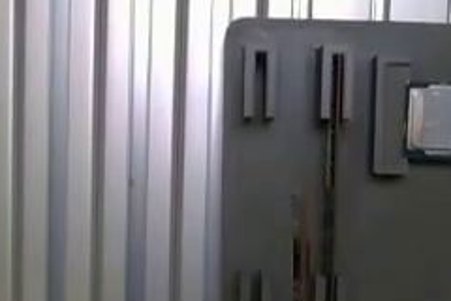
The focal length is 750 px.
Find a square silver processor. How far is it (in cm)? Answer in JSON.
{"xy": [442, 110], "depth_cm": 35.5}
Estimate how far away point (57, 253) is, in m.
0.38
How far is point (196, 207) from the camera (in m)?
0.38
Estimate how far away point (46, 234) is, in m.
0.37
